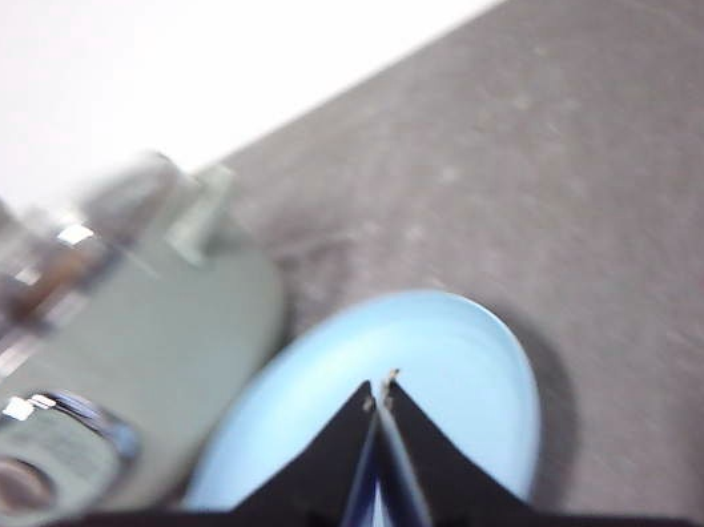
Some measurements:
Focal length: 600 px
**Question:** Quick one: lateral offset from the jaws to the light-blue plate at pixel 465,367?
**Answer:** right: 45 millimeters

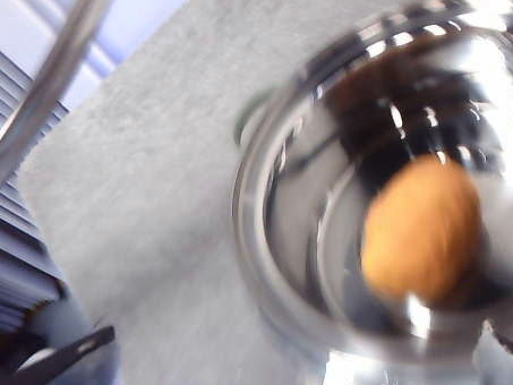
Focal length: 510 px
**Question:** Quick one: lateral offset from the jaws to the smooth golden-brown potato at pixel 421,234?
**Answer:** right: 69 millimeters

